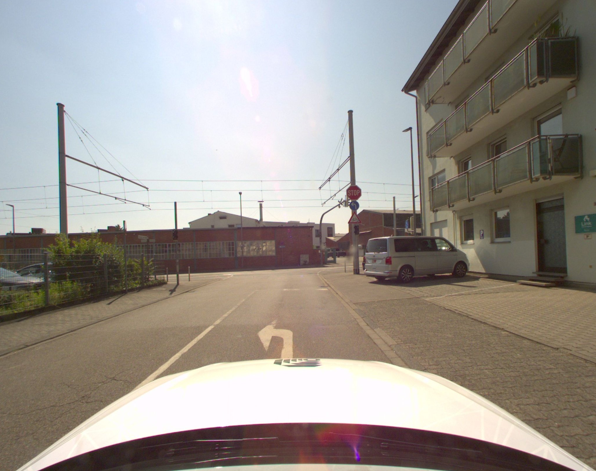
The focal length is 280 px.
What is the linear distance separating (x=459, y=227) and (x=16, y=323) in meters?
17.0

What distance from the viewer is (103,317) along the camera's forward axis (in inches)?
289

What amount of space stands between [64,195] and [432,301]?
58.9 ft

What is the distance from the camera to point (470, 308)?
640 cm

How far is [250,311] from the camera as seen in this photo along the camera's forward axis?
732 cm

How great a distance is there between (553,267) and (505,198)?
3099mm

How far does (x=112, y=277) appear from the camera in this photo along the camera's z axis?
36.4 ft

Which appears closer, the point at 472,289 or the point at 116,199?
the point at 472,289

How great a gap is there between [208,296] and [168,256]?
2796 centimetres

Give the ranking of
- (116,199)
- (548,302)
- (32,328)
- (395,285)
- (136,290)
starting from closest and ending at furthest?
(32,328) < (548,302) < (395,285) < (136,290) < (116,199)

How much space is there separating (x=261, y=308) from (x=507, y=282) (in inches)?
353

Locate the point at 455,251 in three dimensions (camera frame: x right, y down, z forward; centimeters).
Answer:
(695, 72, 1268)

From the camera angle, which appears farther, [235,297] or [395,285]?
[395,285]

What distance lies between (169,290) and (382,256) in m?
9.50

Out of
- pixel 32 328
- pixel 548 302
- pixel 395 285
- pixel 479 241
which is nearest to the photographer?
pixel 32 328

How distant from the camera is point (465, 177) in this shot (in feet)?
38.6

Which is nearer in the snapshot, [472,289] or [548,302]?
[548,302]

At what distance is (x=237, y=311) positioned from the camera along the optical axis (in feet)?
23.6

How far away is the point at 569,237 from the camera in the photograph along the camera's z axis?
8681 millimetres

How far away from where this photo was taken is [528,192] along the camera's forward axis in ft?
33.5

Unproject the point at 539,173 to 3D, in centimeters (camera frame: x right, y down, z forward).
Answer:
(683, -170, 829)

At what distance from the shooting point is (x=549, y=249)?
9.56 m

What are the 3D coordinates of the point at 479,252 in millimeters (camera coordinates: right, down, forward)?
(8130, 771, 12872)
